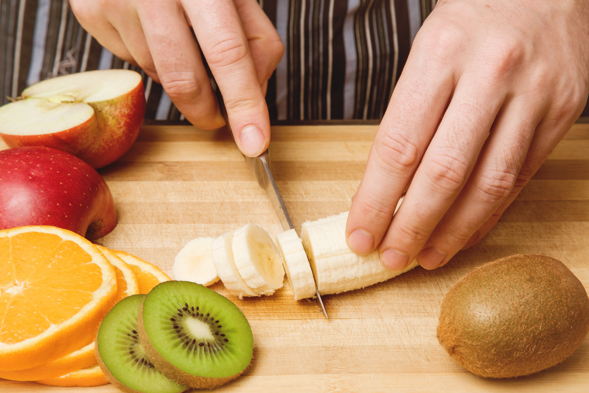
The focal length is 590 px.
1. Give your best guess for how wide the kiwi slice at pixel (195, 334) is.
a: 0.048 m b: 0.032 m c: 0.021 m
a
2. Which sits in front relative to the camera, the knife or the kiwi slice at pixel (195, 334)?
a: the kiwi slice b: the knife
a
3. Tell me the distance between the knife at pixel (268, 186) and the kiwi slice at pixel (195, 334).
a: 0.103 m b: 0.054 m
a
